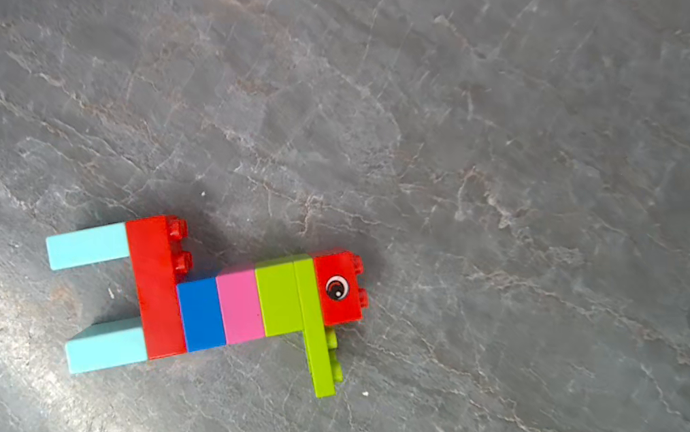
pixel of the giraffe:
[210, 300]
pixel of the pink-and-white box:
Not visible
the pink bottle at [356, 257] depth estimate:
Not in the image
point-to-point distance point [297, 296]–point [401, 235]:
7.2 cm
